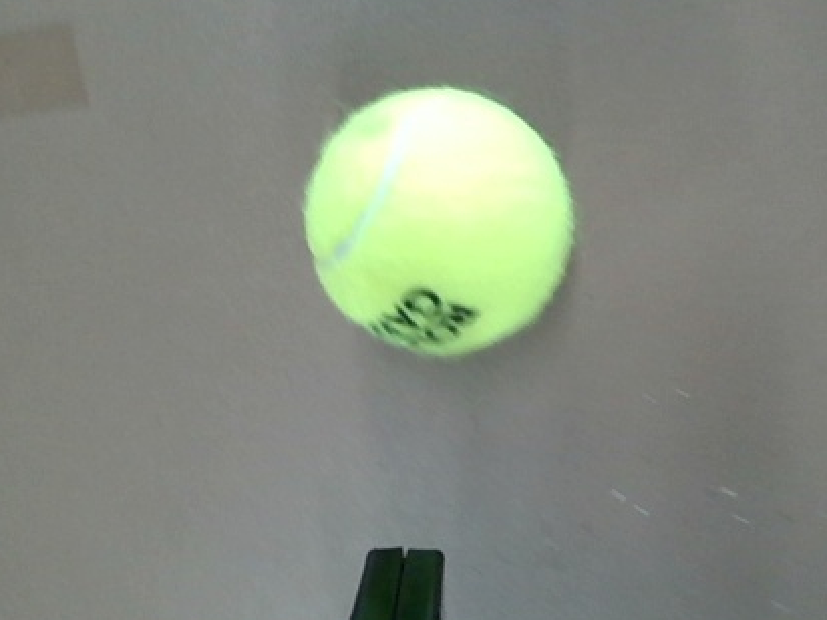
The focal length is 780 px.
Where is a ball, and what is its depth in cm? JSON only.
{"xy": [439, 222], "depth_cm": 17.3}
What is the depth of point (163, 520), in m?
0.255
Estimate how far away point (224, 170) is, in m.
0.231
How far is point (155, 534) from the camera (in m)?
0.256
